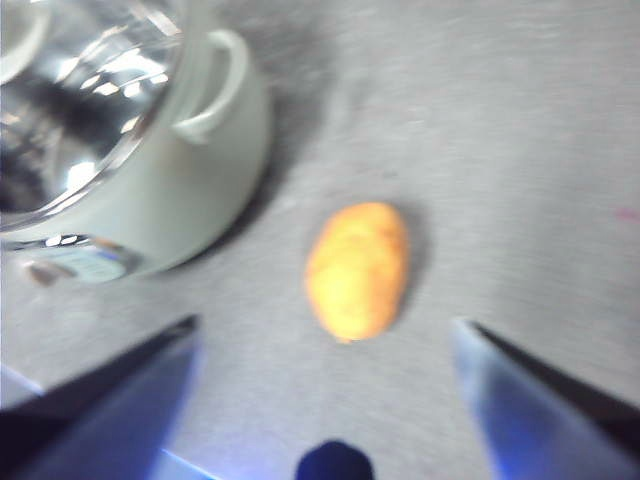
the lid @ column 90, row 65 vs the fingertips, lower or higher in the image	higher
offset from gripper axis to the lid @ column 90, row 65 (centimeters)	left: 20.5, up: 7.0
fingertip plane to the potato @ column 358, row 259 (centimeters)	14.6
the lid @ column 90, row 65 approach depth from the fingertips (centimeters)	30.5
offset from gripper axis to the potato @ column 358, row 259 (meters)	right: 0.020, down: 0.043
